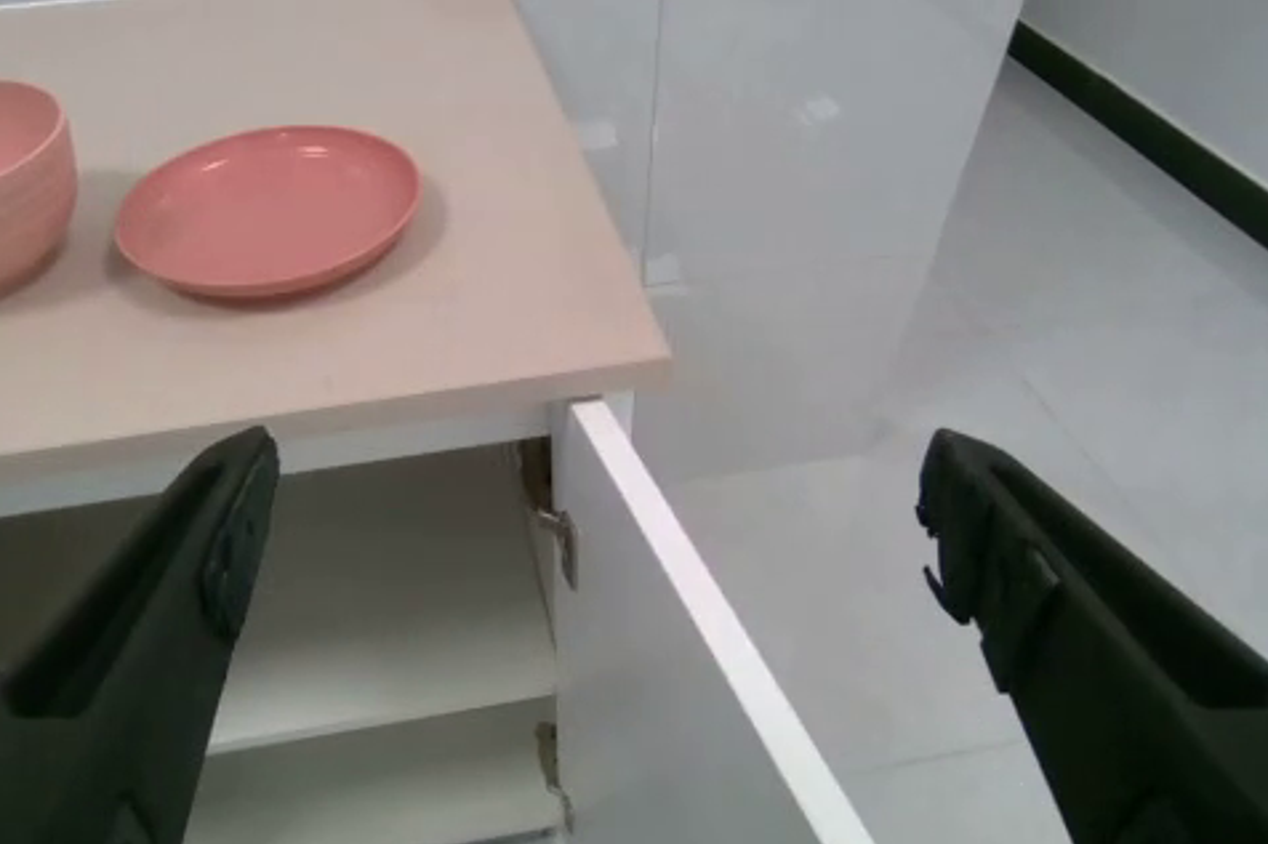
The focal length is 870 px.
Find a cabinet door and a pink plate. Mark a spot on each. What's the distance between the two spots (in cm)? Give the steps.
Cabinet door: at (725, 693), depth ≈ 34.4 cm
Pink plate: at (267, 209), depth ≈ 51.4 cm
Offset in the image plane ≈ 34.1 cm
Depth offset = 51.4 − 34.4 = 17.0 cm
Distance = √(offset in the image plane² + depth offset²) = √(34.1² + 17.0²) = 38.1 cm
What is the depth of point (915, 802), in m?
1.041
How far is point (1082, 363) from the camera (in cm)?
149.3
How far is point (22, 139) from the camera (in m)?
0.494
